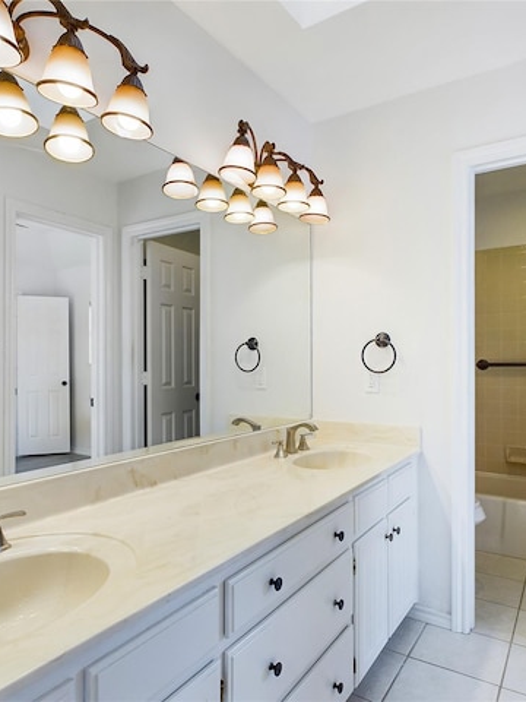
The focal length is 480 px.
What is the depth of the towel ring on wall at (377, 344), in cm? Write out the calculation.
Endpoints: (378, 332), (378, 374)
Physical size ≈ 20.5 cm
Size in pixels = 374 - 332 = 42 px
Distance = focal length × physical size / size in pixels = 480 × 20.5 / 42 = 234.3 cm
